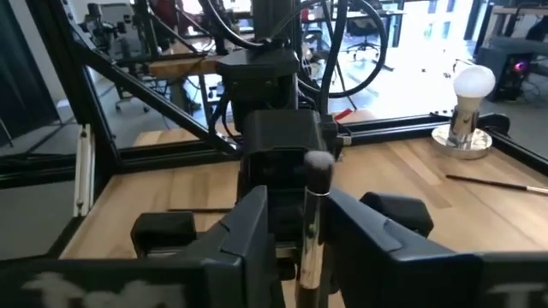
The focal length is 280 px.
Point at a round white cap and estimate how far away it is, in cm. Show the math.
Position in the image: (474, 80)
Endpoints: (474, 65), (474, 97)
Size in the image = 97 - 65 = 32 px
Real size ≈ 5.3 cm
Distance from the camera = focal length * real size / size in the image = 280 * 5.3 / 32 = 46.4 cm
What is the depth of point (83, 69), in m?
0.425
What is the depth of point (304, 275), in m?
0.106
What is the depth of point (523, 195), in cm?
40.3
